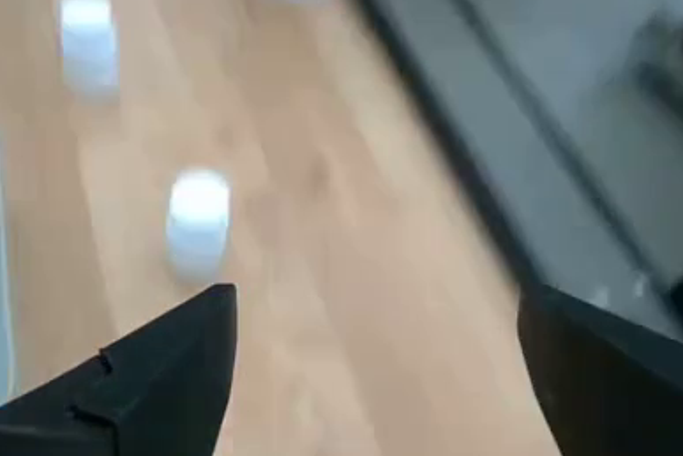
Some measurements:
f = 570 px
lateral gap to the bottle seen at 89,30 ... left 179 mm
Tool tip up/down in camera frame to the bottle seen at 89,30 ... up
